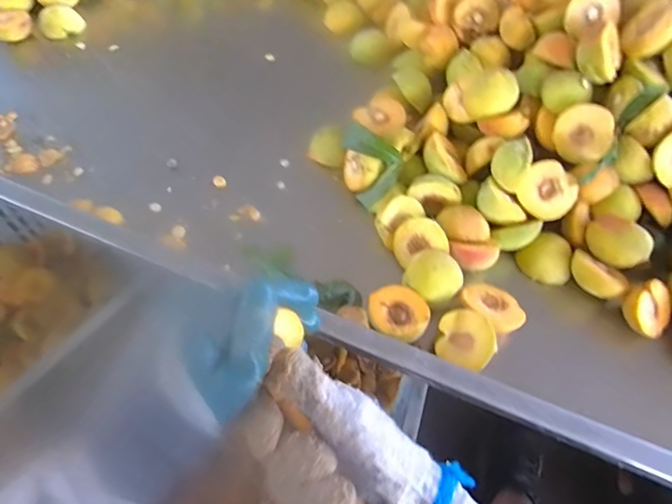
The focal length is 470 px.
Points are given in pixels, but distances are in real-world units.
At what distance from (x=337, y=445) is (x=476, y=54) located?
0.542 meters

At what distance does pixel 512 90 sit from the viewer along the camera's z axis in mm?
548

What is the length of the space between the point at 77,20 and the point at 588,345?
0.880m

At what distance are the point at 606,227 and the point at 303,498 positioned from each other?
1.385 feet

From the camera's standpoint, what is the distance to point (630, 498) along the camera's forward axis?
2.706ft

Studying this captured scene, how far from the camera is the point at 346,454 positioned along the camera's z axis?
0.285 meters

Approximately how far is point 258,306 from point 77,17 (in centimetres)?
70.1

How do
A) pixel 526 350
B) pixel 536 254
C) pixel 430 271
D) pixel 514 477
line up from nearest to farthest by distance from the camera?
1. pixel 430 271
2. pixel 536 254
3. pixel 526 350
4. pixel 514 477

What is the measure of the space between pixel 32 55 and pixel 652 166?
857 mm

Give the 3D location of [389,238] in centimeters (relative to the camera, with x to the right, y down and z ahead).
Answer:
(6.0, -1.6, 52.6)

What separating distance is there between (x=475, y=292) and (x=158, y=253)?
0.349 m

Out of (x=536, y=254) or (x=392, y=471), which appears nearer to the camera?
(x=392, y=471)

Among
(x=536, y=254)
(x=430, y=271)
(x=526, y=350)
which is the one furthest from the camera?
(x=526, y=350)

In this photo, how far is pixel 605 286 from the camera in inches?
19.65

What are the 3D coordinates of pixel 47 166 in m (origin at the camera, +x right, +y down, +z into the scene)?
(-0.357, -0.106, 0.577)

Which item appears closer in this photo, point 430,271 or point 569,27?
point 430,271

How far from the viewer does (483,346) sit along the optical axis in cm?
44.1

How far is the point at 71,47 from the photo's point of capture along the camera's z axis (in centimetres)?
72.6

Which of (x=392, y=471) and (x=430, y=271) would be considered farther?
(x=430, y=271)

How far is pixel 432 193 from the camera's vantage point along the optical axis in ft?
1.752

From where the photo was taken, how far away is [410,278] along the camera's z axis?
48.3cm

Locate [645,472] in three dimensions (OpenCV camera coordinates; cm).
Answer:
(25.5, 18.2, 38.4)

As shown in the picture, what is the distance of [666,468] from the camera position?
38.8 cm
